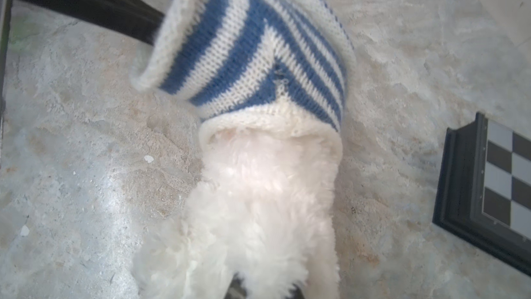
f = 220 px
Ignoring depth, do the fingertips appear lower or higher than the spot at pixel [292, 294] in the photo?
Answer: Higher
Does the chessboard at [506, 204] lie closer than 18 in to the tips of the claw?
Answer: Yes
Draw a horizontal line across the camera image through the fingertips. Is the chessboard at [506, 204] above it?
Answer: Yes
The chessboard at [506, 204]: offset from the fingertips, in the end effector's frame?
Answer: 9.6 in right, 1.9 in down, 4.1 in forward
